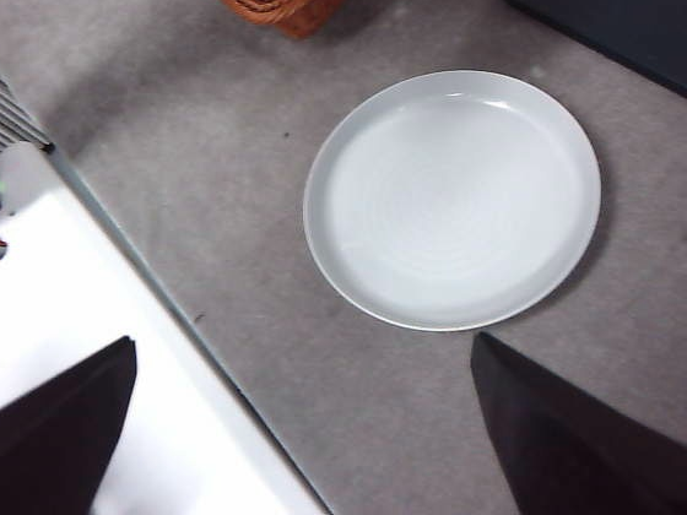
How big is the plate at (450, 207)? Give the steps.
Physical size ~ 18.5 cm
Edges: (304, 201), (599, 201)
Size in pixels = 599 - 304 = 295 px
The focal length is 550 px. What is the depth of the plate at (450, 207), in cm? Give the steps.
Depth = focal length * physical size / size in pixels = 550 * 18.5 / 295 = 34.5 cm
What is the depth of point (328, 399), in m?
0.350
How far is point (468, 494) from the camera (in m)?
0.304
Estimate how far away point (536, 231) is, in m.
0.342
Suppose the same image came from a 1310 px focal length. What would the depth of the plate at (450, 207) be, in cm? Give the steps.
Depth = focal length * physical size / size in pixels = 1310 * 18.5 / 295 = 82.2 cm
